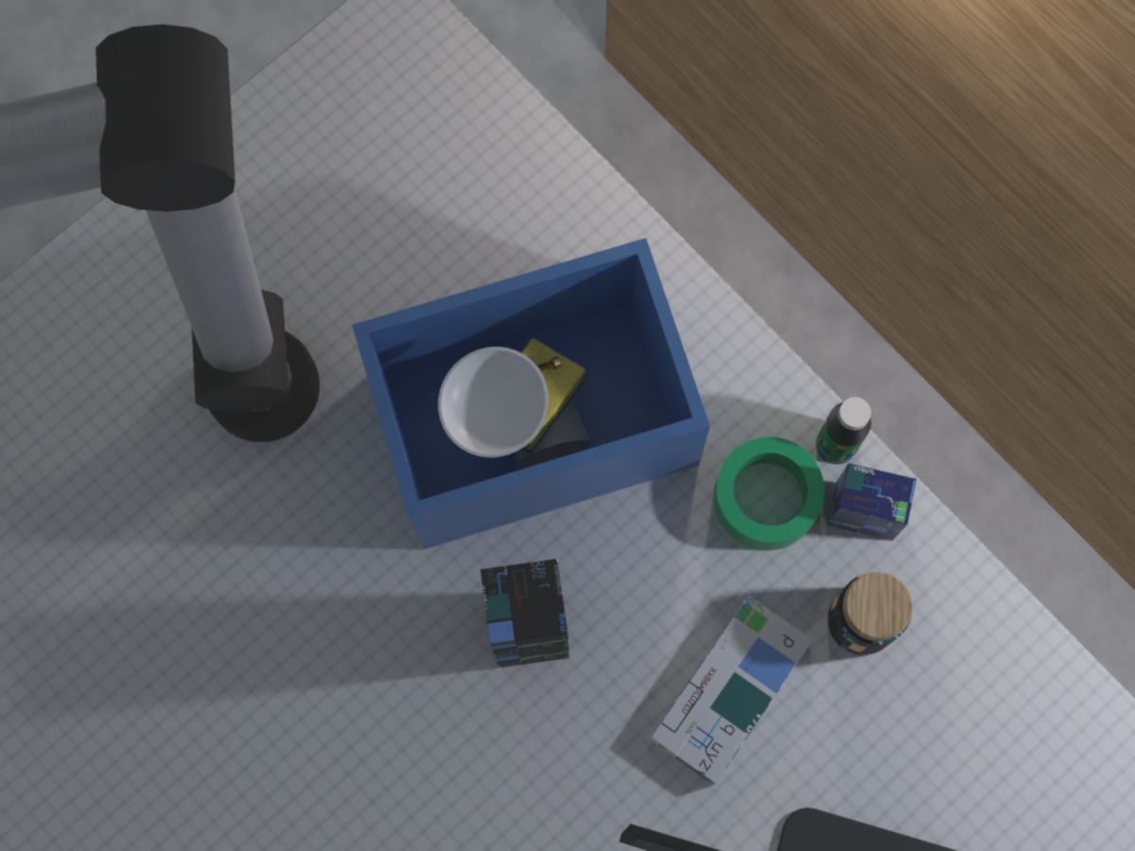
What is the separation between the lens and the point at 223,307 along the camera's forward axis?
1.535m

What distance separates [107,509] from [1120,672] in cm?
147.3

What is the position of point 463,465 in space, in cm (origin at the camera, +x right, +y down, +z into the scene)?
(-10.8, 4.2, 188.3)

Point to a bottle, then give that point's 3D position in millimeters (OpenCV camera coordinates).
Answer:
(844, 431), at (273, 6, 1777)

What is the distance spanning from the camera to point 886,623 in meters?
1.731

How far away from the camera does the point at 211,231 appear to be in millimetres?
1370

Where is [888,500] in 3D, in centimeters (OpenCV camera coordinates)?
(31.7, 7.4, 178.0)

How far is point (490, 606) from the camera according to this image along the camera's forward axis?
1654mm

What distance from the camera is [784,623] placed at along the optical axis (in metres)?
1.814

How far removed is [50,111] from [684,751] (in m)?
0.907

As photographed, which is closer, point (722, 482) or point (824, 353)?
point (722, 482)

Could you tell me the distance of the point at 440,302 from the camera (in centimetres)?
175.1

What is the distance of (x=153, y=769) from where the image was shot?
1812 mm

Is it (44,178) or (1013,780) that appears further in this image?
(1013,780)

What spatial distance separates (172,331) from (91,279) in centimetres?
10.8

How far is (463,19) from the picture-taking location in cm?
201.0

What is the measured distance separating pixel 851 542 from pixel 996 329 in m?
0.593
